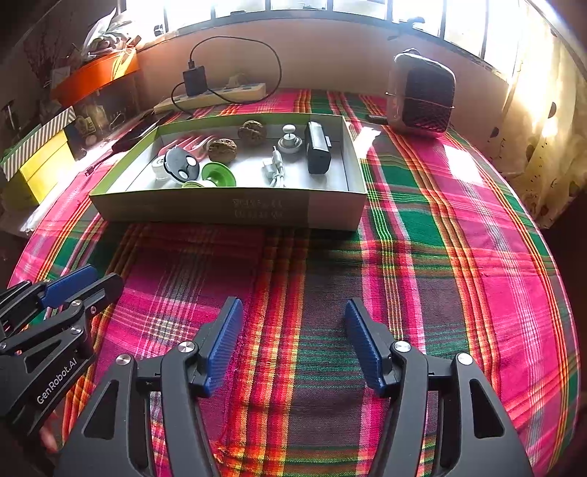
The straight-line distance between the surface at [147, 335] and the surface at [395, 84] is 38.9 cm.
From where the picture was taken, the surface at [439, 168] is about 22.8 cm away.
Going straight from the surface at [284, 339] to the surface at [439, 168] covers 26.6 cm.
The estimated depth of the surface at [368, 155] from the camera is 23.4 cm.
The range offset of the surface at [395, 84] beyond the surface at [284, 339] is 12.0 cm.
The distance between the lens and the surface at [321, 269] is 14.1 cm.
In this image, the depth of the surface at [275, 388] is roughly 9.7 cm.
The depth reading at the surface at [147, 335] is 11.0 cm.
